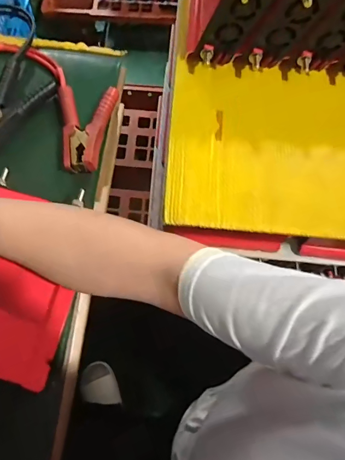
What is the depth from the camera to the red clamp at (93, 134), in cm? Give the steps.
Edge pixels: (69, 85), (69, 171)
Actual span parallel to the image plane ≈ 12.4 cm
Span in the image = 171 - 85 = 86 px
Focal length ≈ 340 px
Distance = focal length * actual span / span in the image = 340 * 12.4 / 86 = 49.0 cm
